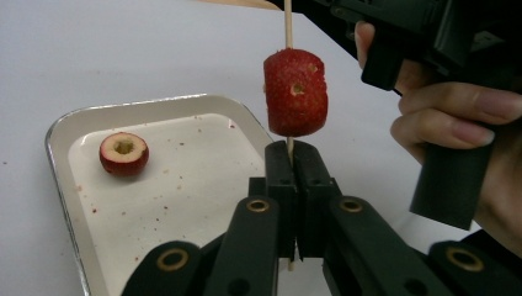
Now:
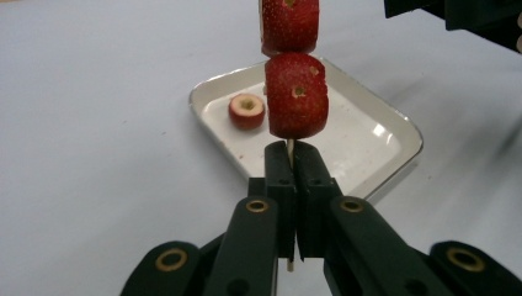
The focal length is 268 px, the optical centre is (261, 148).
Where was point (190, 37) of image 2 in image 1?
[108, 52]
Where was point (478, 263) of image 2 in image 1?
on the gripper
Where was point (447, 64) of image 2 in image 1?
[381, 134]
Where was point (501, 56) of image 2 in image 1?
hidden
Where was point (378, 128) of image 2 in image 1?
hidden
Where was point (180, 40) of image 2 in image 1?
[94, 52]
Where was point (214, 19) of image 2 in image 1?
[149, 38]
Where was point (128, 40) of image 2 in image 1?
[26, 38]
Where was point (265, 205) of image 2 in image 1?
on the gripper
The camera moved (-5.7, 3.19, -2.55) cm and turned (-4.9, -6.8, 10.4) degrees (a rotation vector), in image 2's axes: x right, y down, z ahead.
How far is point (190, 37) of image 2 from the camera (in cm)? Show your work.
Match in image 1: (108, 52)
Lens distortion: small
Corrected for the turn = (108, 52) rotated by (4.9, 6.8, -10.4) degrees = (128, 58)
Disparity in x = 128 - 190 = -62 px
Pixels from centre = 128 - 261 = -133 px
Depth = (focal length * move right - pixels from centre * move ahead) / disparity = (268 * (-5.7) - (-133) * (-2.55)) / (-62) = (-1527.6 - 339.15) / (-62) = -1866.75 / (-62) = 30.1 cm
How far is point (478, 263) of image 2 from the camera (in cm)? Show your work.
Match in image 1: it moves with the camera, so can't triangulate
Depth by eye ≈ 5.4 cm
